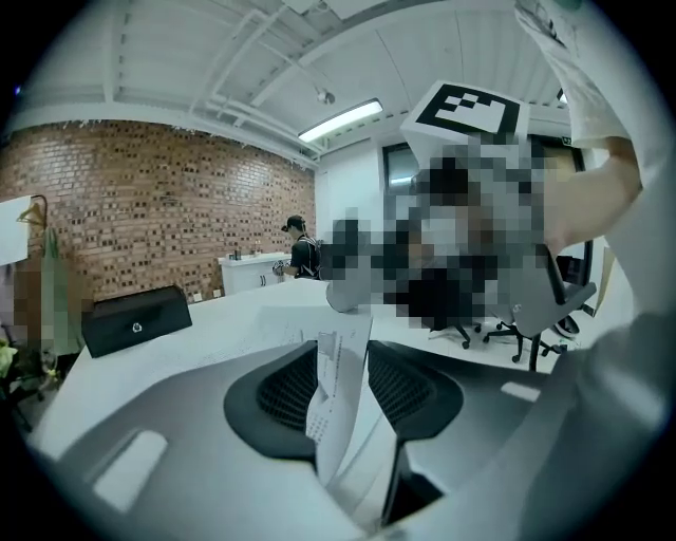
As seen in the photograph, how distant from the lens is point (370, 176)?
2.43 metres

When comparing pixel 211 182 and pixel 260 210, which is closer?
pixel 211 182

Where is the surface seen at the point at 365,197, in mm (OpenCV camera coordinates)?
(431, -1157, 2535)

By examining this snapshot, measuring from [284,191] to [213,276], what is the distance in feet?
5.67

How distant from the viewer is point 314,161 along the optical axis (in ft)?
9.11

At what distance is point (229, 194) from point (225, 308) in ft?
6.79

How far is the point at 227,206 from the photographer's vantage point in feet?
5.78

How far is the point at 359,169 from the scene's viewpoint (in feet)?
8.22

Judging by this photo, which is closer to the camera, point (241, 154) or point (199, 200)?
point (199, 200)

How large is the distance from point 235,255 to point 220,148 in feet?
4.82

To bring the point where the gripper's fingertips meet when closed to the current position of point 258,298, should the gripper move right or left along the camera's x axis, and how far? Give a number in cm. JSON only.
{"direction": "left", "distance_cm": 27.5}

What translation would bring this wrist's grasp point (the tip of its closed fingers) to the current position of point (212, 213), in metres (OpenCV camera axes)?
(-1.587, -0.698, 1.506)

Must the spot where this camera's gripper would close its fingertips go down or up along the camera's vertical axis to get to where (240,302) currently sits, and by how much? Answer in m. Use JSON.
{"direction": "down", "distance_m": 0.060}

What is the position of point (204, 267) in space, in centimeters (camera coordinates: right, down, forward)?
(-164.2, 2.4, 158.6)

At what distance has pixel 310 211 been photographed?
3.02 meters

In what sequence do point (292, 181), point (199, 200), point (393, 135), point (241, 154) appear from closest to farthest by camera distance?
point (199, 200) < point (241, 154) < point (393, 135) < point (292, 181)

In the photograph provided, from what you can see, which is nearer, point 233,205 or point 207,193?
point 207,193

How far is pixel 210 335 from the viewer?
25.3cm

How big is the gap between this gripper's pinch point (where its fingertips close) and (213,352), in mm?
261

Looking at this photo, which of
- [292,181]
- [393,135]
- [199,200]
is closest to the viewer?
[199,200]

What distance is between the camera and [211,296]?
1669 millimetres

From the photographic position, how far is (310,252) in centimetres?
139.0

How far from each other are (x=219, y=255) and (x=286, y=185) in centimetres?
159.7

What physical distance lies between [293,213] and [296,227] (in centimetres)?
128.8

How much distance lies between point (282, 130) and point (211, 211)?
60.36 inches

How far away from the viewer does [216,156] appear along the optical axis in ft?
4.93

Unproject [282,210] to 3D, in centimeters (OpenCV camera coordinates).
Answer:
(-96.5, -92.2, 250.1)
